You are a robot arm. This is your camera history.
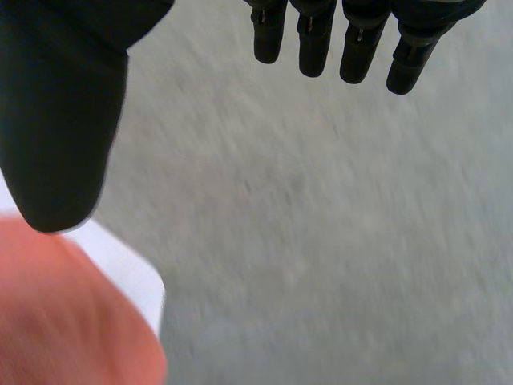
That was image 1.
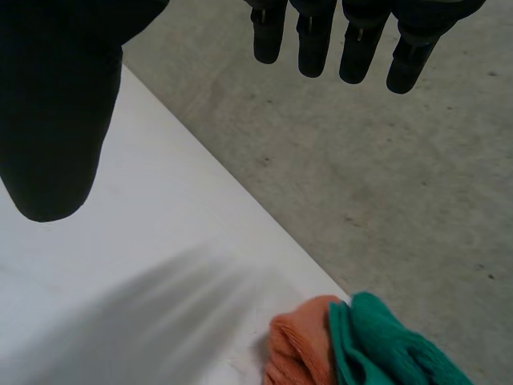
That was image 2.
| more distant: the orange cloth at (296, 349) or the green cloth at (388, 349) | The orange cloth |
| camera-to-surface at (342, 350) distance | 24.8cm |
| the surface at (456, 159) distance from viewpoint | 53.8cm |
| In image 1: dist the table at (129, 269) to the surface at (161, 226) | 8.8cm |
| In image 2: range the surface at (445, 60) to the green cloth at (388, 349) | 52.1cm |
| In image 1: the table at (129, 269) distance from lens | 46.7cm |
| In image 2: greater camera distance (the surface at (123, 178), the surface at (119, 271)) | The surface at (123, 178) |
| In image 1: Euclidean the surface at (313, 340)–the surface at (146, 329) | 44.7cm |
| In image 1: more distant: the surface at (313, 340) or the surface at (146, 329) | The surface at (313, 340) |
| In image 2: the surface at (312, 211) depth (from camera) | 62.7cm |
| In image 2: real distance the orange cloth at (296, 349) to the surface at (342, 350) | 3.6cm |
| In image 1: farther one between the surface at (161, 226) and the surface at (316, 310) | The surface at (316, 310) |
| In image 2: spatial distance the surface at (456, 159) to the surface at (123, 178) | 53.0cm |
